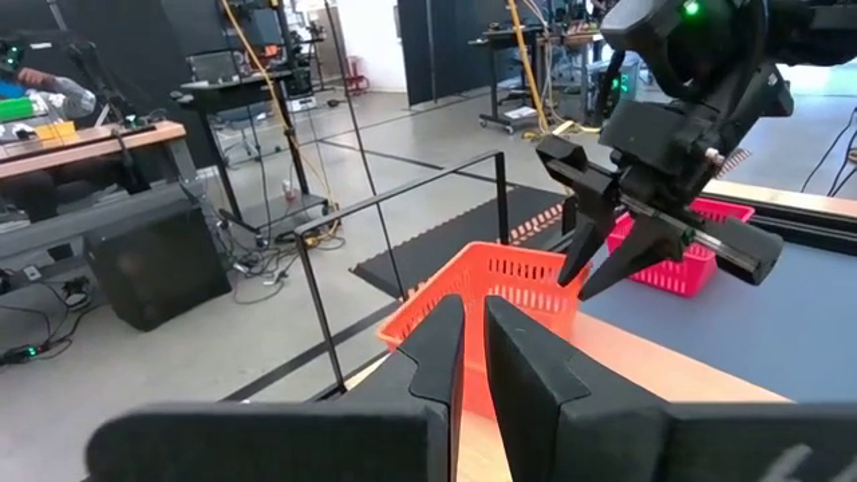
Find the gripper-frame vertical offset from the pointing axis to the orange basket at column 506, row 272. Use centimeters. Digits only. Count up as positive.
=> -10.6
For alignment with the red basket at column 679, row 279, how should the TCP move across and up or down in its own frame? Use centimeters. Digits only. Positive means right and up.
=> (+25.1, -13.4)
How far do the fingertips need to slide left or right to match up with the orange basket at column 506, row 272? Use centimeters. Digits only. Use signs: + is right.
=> +5.8
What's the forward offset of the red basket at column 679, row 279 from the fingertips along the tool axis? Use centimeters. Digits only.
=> 32.1
